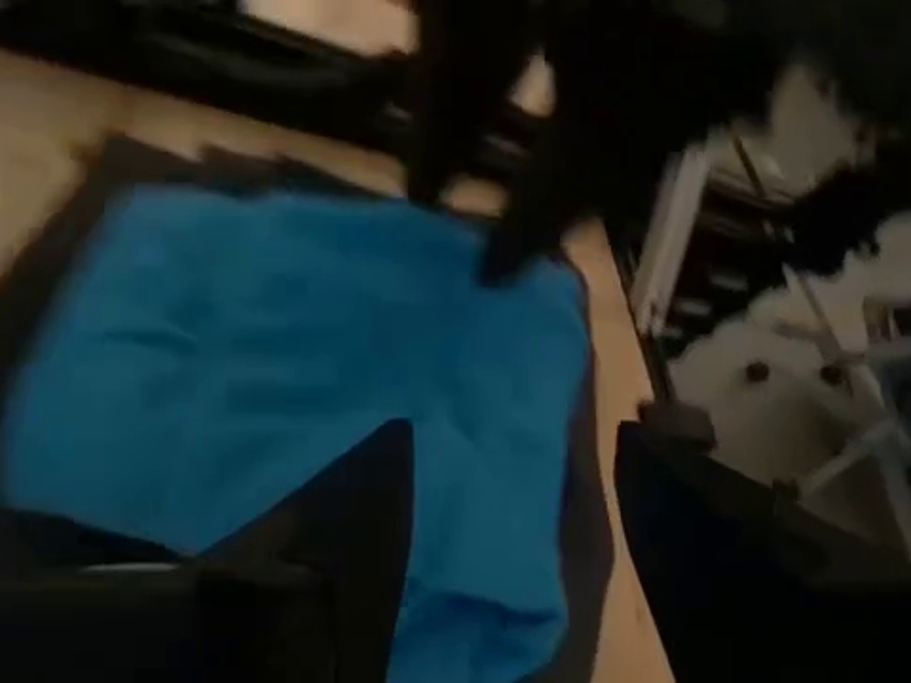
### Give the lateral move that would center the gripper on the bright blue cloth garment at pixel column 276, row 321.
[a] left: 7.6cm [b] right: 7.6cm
a

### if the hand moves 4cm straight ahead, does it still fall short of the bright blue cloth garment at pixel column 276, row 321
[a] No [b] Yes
b

